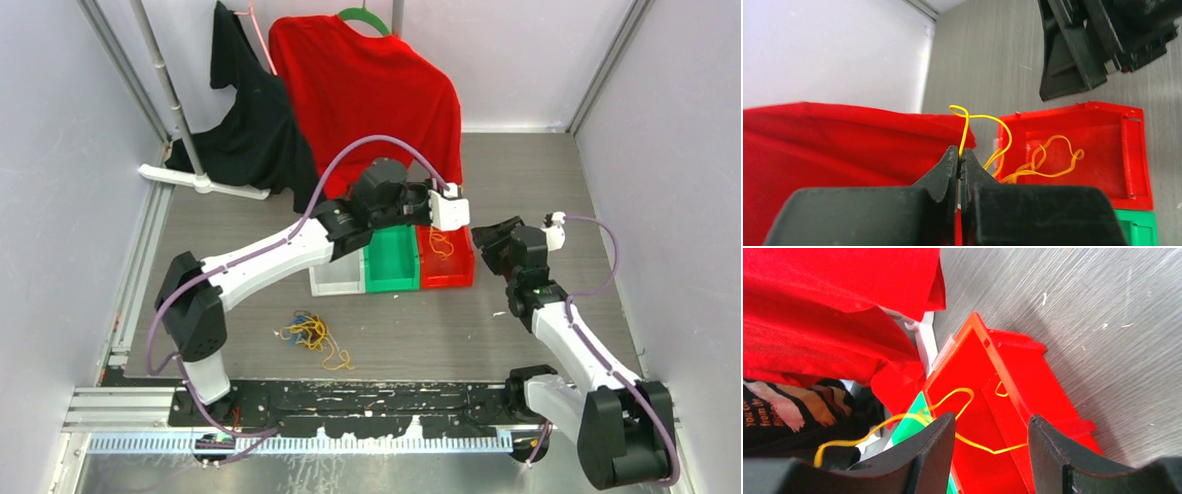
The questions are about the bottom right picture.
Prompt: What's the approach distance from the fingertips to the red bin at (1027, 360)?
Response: 8.8 centimeters.

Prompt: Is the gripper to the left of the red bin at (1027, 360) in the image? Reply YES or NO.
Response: YES.

